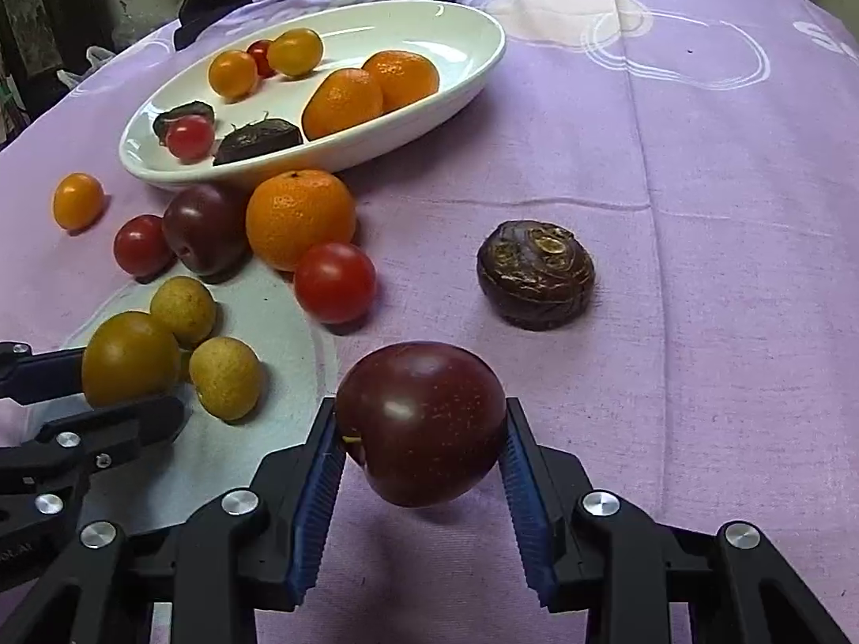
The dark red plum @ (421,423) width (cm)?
3.6 cm
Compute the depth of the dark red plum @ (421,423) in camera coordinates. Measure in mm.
96 mm
